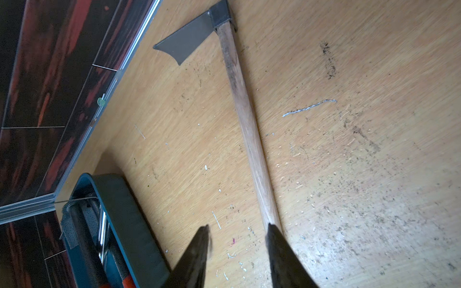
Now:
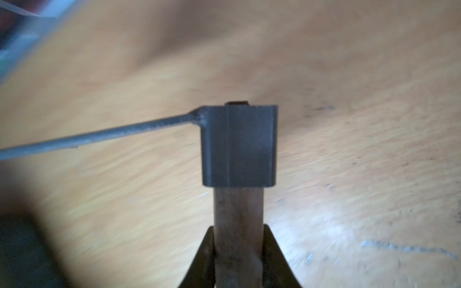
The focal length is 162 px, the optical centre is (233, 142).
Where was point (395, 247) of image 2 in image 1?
[301, 110]
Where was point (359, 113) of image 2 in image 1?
[261, 43]
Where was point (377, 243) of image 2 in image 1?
[291, 112]
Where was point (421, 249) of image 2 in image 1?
[315, 104]
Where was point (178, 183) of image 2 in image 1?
[186, 123]
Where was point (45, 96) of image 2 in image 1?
[123, 105]
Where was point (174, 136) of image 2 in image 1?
[180, 98]
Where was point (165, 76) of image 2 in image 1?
[172, 69]
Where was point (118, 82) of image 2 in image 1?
[152, 82]
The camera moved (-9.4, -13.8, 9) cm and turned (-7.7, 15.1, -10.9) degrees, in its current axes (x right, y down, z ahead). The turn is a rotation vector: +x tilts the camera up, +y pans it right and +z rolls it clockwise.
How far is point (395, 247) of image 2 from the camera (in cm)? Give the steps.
Same point in image 1: (301, 110)
Lens distortion: small, but non-square pixels can throw off triangulation
Depth by eye: about 13.4 cm
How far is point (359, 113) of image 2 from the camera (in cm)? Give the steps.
Same point in image 1: (261, 43)
Lens distortion: small, but non-square pixels can throw off triangulation
Depth by eye: about 13.1 cm
